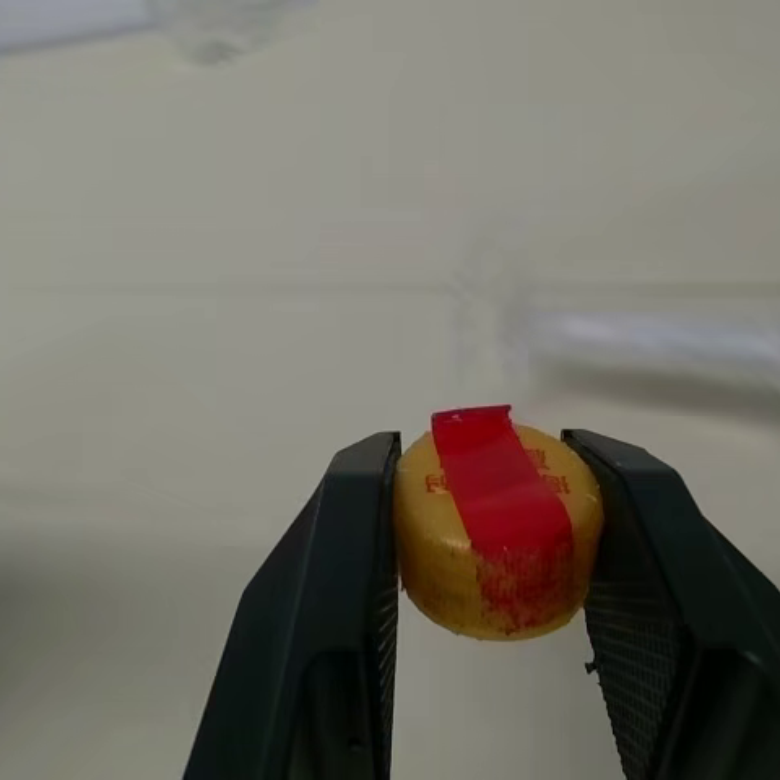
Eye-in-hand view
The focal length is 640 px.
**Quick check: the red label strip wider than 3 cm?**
no

